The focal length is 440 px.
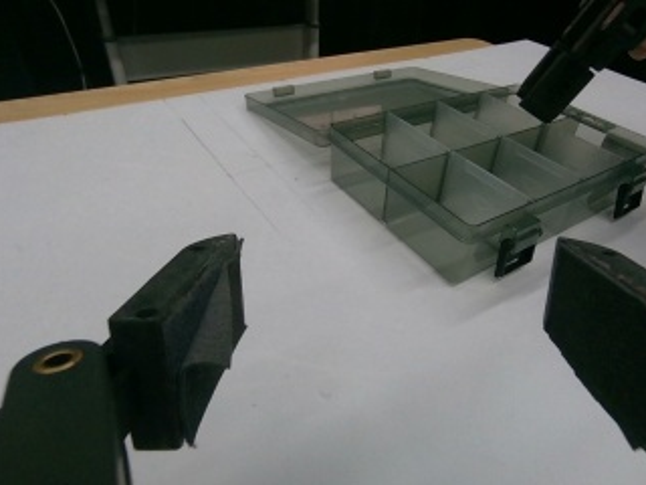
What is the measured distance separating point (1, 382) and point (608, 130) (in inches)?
15.55

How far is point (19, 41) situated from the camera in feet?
4.512

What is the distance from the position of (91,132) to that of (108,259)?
162 millimetres

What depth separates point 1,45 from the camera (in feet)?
4.446

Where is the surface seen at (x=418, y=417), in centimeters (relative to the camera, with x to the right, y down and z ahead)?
(3.9, 7.1, 17.6)

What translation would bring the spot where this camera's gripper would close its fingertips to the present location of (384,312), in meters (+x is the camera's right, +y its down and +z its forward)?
(0.014, 0.027, 0.107)

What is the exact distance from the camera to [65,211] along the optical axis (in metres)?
0.276

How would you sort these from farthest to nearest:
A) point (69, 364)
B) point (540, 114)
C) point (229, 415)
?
point (540, 114) > point (229, 415) > point (69, 364)

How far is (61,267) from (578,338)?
9.55 inches

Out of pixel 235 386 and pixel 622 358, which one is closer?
pixel 622 358

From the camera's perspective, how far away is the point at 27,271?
0.235m

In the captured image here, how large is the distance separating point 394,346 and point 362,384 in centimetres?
2.6

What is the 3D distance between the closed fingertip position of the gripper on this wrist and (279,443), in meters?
0.094

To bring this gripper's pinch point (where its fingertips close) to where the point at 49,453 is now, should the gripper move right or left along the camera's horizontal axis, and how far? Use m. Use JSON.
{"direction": "left", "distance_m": 0.047}

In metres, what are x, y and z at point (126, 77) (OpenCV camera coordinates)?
(-0.683, -0.574, 1.570)

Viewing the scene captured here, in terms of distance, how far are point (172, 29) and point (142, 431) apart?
1.740 meters

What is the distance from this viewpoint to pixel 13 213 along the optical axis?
272 millimetres

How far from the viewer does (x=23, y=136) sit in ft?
1.141

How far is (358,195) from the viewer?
0.948ft

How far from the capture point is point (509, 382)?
189 mm

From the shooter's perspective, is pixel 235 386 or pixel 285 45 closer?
pixel 235 386

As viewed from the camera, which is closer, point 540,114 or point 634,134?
point 540,114

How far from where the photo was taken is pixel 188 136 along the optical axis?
35.7 cm

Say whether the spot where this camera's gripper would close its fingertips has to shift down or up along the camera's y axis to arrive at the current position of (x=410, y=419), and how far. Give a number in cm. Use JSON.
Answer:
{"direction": "down", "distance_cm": 6.4}

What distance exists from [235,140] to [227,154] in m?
0.023

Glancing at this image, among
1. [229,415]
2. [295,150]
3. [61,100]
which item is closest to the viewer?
[229,415]

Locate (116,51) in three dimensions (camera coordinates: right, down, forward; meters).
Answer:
(-0.691, -0.640, 1.511)
